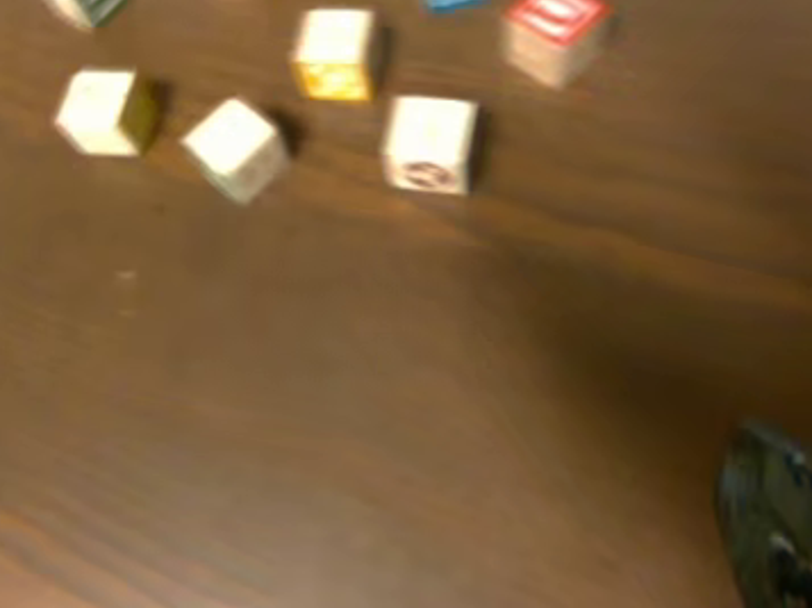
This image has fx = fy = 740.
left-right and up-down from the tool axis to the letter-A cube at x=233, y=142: left by 4.7cm; down by 3.2cm
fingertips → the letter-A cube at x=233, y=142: 23.7cm
